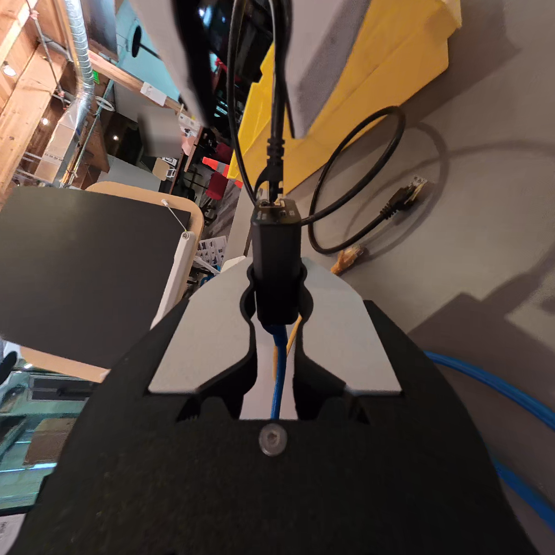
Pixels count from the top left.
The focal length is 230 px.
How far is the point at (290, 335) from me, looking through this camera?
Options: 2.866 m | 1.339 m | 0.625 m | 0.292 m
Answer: 0.292 m
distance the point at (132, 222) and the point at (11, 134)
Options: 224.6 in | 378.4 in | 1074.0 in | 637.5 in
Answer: 224.6 in
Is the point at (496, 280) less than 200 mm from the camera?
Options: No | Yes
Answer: Yes
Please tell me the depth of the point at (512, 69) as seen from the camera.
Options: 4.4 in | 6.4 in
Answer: 6.4 in
